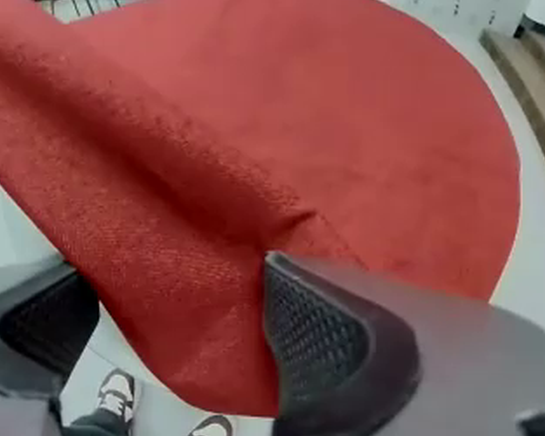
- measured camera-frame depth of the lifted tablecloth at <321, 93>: 7.6 in
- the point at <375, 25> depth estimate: 9.5 in
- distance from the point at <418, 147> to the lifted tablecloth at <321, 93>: 3.2 in
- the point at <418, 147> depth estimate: 7.1 in
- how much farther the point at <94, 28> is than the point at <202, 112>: 1.4 in
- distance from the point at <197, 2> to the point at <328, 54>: 7.3 in
